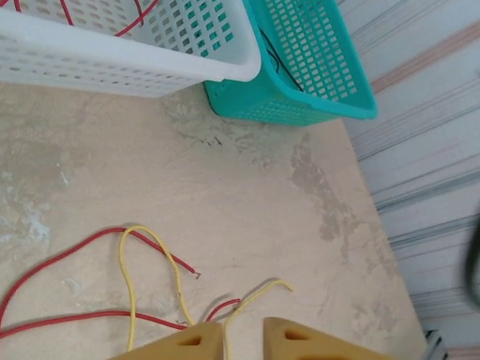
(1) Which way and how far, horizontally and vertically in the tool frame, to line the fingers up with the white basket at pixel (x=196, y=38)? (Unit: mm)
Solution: 41 millimetres to the left, 59 millimetres up
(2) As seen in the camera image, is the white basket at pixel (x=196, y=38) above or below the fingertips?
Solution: above
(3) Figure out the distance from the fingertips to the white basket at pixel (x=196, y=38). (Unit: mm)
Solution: approximately 309 millimetres
